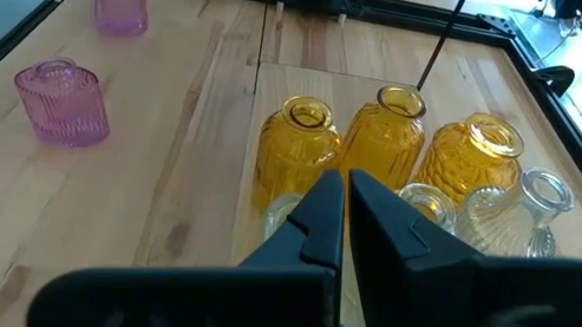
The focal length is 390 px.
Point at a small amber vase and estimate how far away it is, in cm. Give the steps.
Location: (299, 138)
Endpoints: (257, 150), (337, 162)
Size in pixels = sqrt((337 - 257)^2 + (162 - 150)^2) = 81 px
True size ≈ 5.8 cm
Depth = focal length * true size / size in pixels = 390 * 5.8 / 81 = 27.9 cm
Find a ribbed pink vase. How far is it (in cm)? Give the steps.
Location: (58, 86)
Endpoints: (47, 60), (82, 145)
Size in pixels = sqrt((82 - 47)^2 + (145 - 60)^2) = 92 px
True size ≈ 8.6 cm
Depth = focal length * true size / size in pixels = 390 * 8.6 / 92 = 36.5 cm
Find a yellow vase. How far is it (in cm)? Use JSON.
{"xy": [384, 143], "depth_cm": 27.4}
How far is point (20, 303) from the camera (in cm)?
27.2
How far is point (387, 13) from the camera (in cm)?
68.5
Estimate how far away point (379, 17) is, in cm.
67.7
